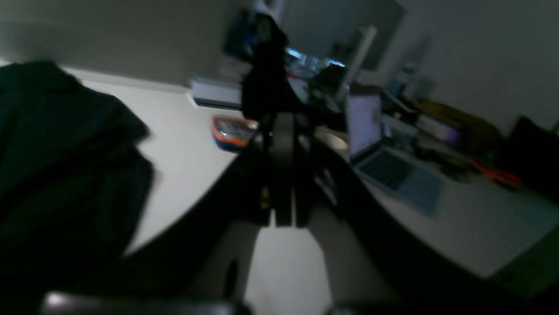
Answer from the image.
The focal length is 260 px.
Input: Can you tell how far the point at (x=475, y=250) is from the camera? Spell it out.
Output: Five hundred ten millimetres
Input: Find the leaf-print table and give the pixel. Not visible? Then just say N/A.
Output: N/A
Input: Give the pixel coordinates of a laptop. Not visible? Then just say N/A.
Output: (x=387, y=167)
